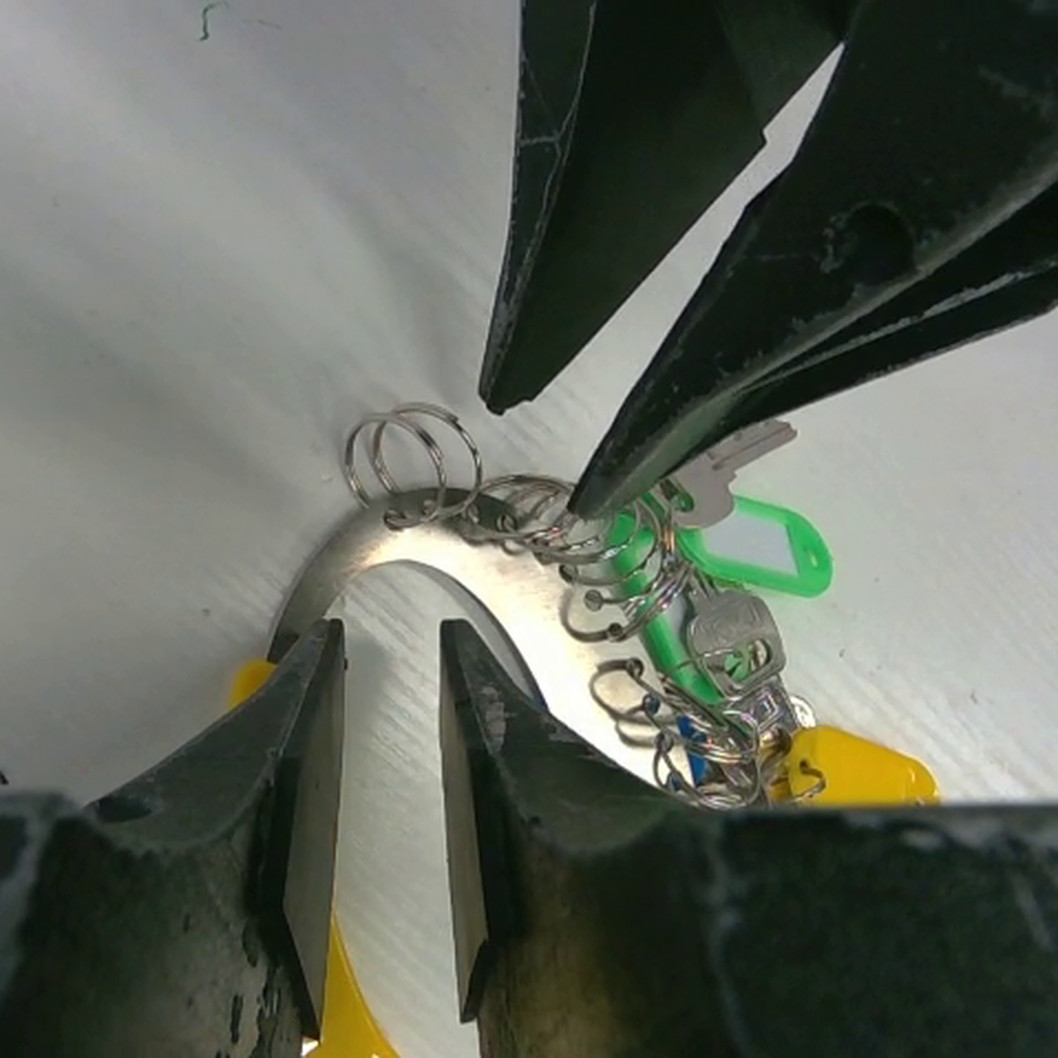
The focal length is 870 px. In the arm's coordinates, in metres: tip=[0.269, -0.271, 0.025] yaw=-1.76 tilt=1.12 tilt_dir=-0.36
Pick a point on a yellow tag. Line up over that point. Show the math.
Yellow tag: pixel (858, 771)
Where the gripper would land: (363, 644)
Gap right in the image ≈ 0.115 m
Gap up in the image ≈ -0.027 m
Image right, in the arm's axes = (cos(yaw), sin(yaw)) = (cos(-1.76), sin(-1.76)) = (-0.188, -0.982)
Image up, in the arm's axes = (-sin(yaw), cos(yaw)) = (0.982, -0.188)
Move = gap right × image right + gap up × image up = 0.115 × (-0.188, -0.982) + (-0.027) × (0.982, -0.188) = (-0.048, -0.108) m
New position = tip + move = (0.269, -0.271) + (-0.048, -0.108) = (0.221, -0.379) m
Distance to move = √((-0.048)² + (-0.108)²) = 0.118 m
Lined up already (within 0.02 m)? 0.118 ≥ 0.02, so no
